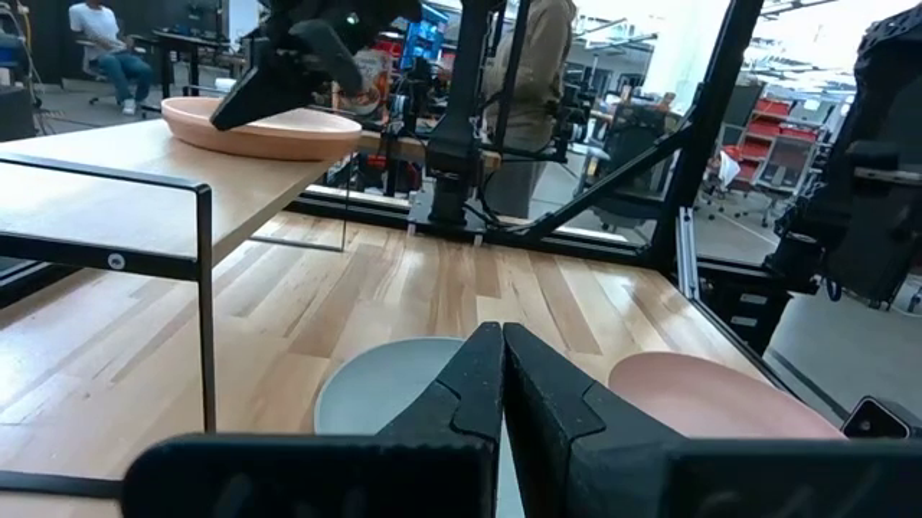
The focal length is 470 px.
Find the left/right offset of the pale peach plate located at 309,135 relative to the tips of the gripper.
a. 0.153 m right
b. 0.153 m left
b
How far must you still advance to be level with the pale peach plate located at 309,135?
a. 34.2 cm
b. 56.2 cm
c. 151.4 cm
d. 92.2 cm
a
